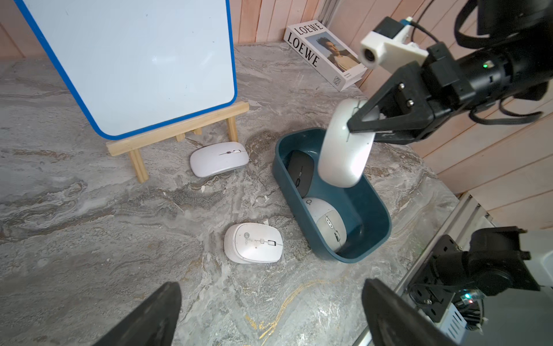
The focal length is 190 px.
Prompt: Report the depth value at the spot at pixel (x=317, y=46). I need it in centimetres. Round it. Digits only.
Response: 62

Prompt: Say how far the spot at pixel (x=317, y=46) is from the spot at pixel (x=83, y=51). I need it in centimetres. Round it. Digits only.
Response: 61

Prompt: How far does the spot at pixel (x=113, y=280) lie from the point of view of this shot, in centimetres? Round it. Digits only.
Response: 26

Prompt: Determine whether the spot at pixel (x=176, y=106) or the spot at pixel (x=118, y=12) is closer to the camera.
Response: spot at pixel (x=118, y=12)

